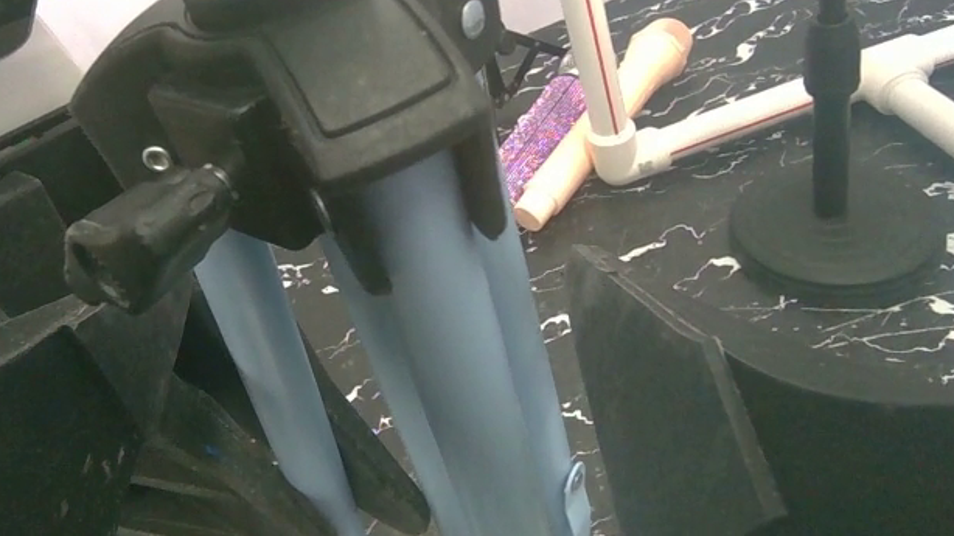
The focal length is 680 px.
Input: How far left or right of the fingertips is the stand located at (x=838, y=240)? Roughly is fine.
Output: right: 0.26 m
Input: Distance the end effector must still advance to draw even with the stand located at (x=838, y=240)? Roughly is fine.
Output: about 0.13 m
